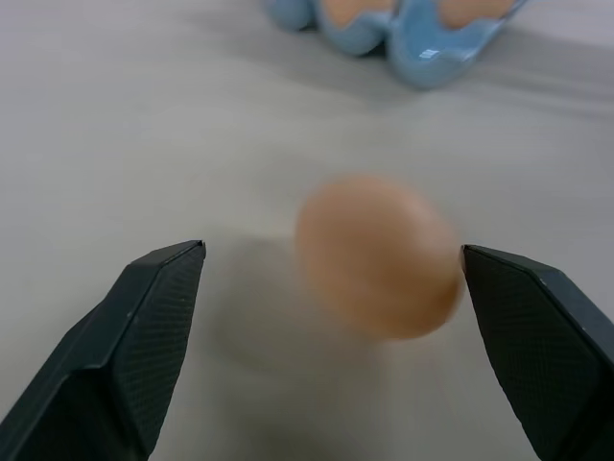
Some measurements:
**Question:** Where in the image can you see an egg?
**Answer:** (376,254)

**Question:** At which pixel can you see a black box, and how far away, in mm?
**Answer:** I don't see a black box.

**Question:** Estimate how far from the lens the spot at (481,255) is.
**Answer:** From where the picture was taken, the spot at (481,255) is about 88 millimeters away.

